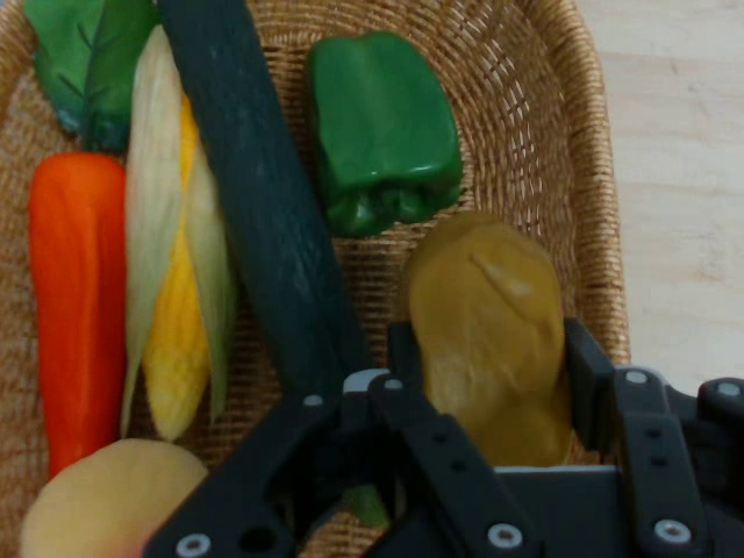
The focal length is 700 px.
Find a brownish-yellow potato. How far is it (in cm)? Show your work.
Location: (495, 336)
Edge pixels: (418, 346), (564, 334)
Size in the image = sqrt((564 - 418)**2 + (346 - 334)**2) = 146 px
Actual size ~ 3.8 cm
Distance = focal length * actual size / size in the image = 700 * 3.8 / 146 = 18.2 cm
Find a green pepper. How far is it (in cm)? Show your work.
Location: (378, 128)
Edge pixels: (367, 34), (398, 222)
Size in the image = sqrt((398 - 367)**2 + (222 - 34)**2) = 191 px
Actual size ~ 8.2 cm
Distance = focal length * actual size / size in the image = 700 * 8.2 / 191 = 30.1 cm
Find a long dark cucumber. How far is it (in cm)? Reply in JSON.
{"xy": [263, 221], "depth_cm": 27.1}
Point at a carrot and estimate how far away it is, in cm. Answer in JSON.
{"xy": [77, 290], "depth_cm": 29.3}
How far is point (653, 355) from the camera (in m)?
0.326
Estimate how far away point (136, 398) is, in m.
0.319
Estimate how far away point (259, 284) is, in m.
0.267
